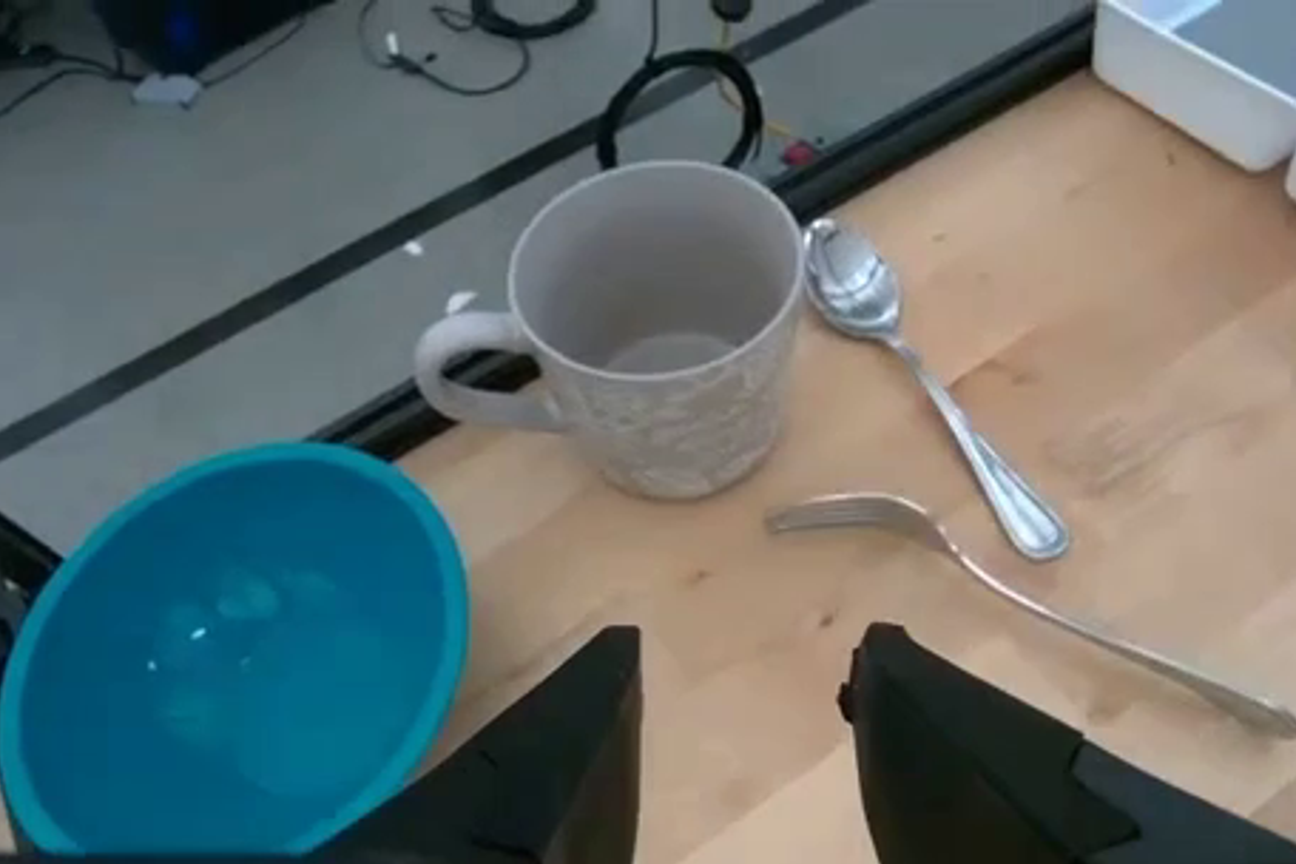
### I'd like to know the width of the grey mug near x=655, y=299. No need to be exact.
I'd estimate 11 centimeters.

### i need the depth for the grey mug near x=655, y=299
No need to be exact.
It's 38 centimeters away.

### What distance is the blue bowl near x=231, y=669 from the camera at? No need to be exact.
Estimated at 34 centimeters.

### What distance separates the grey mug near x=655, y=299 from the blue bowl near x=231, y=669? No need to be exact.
Approximately 22 centimeters.

